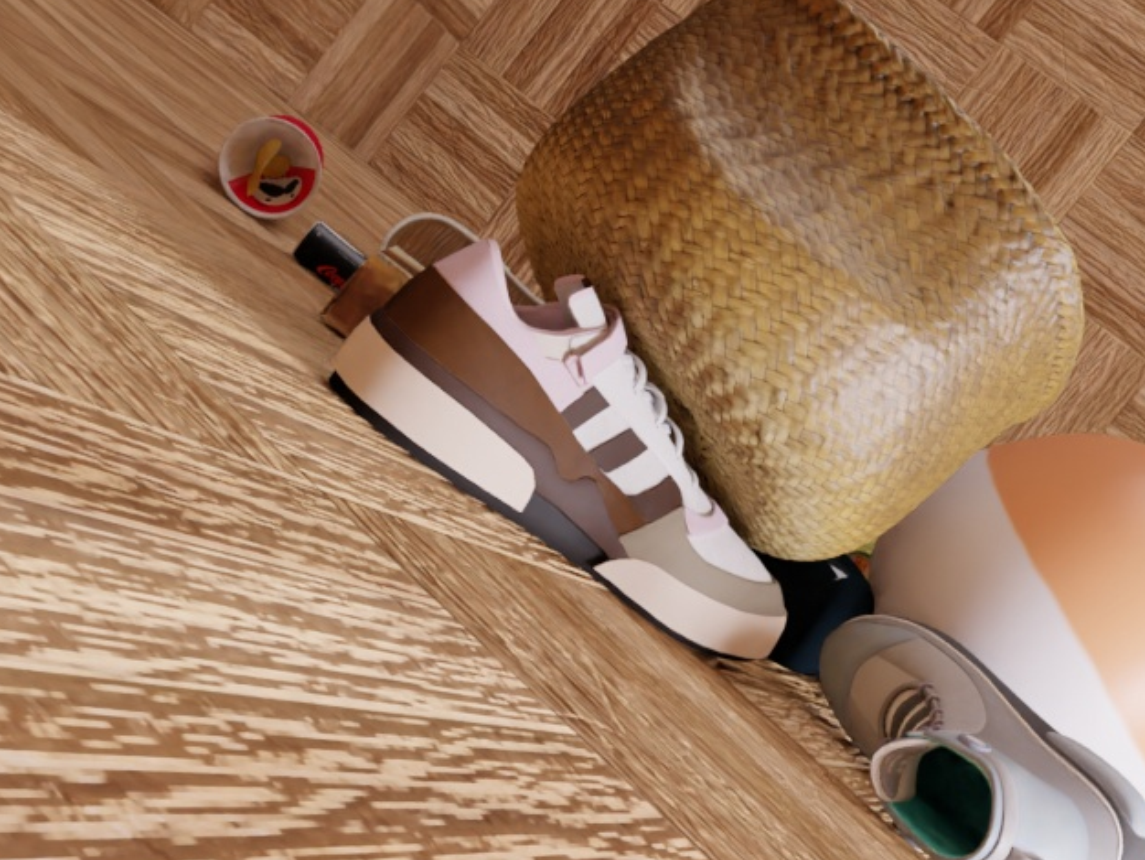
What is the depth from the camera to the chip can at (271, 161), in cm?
127.3
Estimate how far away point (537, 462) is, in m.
0.822
